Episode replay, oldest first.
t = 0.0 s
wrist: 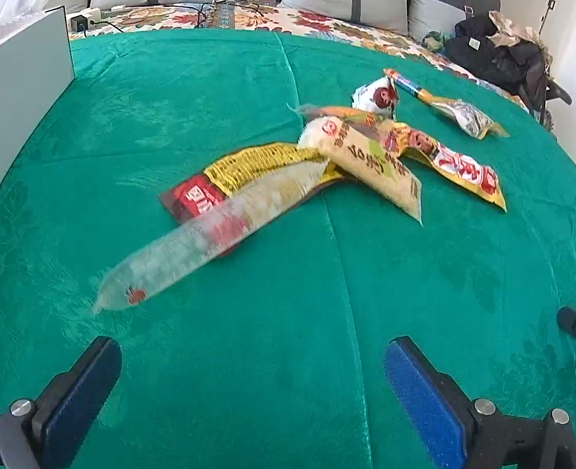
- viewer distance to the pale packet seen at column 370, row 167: 212 millimeters
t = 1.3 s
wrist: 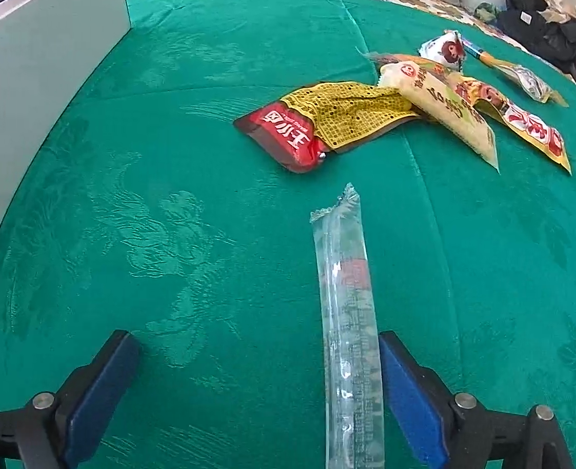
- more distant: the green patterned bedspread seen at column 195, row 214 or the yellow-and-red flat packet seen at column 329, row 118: the yellow-and-red flat packet
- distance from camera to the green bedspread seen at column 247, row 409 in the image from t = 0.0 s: 123 millimeters
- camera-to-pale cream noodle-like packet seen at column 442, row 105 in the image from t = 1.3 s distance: 183 millimeters
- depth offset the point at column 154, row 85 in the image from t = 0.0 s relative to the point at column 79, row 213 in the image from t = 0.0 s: 118 millimeters
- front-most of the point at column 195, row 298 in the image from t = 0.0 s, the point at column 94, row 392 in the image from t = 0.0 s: the point at column 94, row 392 in the image from t = 0.0 s
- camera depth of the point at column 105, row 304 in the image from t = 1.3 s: 117 millimeters
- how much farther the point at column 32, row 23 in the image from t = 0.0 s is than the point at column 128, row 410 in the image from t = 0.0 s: 58 millimeters
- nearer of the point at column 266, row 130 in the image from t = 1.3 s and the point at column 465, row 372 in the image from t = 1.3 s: the point at column 465, row 372 in the image from t = 1.3 s
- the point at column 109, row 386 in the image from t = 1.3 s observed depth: 78 millimeters
